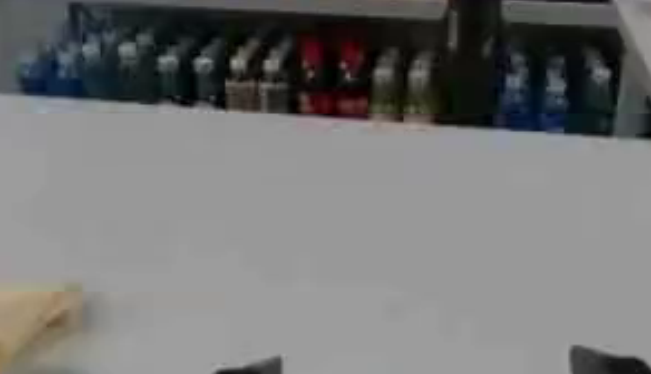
Operator: Estimate the distance between the camera and the spot at column 498, row 45. Answer in feet.
Robot: 4.3
Operator: What's the camera's distance to the spot at column 288, row 132 in feet?
Robot: 2.1
Operator: What depth does the camera see the spot at column 386, row 90 at in feet?
Robot: 4.7
Operator: The spot at column 498, row 45 is how far from the spot at column 288, row 132 in feet?
Robot: 2.5
Operator: What distance is the spot at column 183, row 176 from the camera at in feet?
Robot: 1.9
Operator: Estimate the camera's range to the spot at column 297, row 7. Answer in feet.
Robot: 4.5
Operator: How much farther away does the spot at column 547, row 94 sit than the spot at column 611, row 326 in feet?
Robot: 3.1
